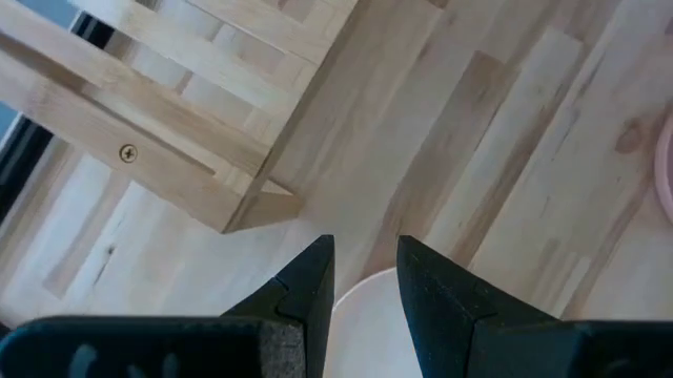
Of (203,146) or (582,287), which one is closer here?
(203,146)

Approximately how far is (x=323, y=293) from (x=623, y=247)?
0.33 meters

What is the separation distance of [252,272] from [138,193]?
0.446 ft

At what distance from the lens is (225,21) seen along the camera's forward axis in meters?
0.15

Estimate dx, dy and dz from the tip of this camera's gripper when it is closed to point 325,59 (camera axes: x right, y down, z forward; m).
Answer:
(-0.016, -0.078, 0.040)

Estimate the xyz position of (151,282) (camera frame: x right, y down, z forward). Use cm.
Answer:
(-17.8, 8.7, 32.1)

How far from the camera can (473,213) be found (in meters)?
0.30

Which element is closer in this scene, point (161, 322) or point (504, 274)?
point (161, 322)

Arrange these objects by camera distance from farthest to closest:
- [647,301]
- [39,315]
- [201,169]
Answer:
[39,315]
[647,301]
[201,169]

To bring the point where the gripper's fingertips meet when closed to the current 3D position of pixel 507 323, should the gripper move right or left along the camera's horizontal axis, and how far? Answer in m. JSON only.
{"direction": "right", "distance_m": 0.018}

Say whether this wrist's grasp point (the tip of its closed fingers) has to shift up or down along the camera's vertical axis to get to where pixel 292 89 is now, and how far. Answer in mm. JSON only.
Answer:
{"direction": "up", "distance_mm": 63}

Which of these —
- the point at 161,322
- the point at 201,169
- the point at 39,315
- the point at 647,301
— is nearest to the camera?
the point at 161,322

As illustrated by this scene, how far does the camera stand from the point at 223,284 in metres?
0.32

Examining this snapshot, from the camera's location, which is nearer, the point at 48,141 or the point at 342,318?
the point at 342,318

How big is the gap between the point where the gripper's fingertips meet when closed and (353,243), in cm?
20.1

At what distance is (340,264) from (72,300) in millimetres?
263

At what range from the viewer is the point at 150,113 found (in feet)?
0.50

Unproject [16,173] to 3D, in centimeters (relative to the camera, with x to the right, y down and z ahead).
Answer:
(-31.2, -1.8, 32.6)

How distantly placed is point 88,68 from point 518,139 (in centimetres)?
31.2

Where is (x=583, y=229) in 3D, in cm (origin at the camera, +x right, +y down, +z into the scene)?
(21.3, 3.3, 29.4)

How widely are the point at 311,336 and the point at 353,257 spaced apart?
0.25 m

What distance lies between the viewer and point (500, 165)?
30.2 cm

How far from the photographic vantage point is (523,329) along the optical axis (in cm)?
4.7

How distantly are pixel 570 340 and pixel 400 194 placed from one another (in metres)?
0.27

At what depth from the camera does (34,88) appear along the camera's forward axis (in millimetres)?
156

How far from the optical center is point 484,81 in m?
0.31

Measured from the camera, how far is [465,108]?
12.09 inches
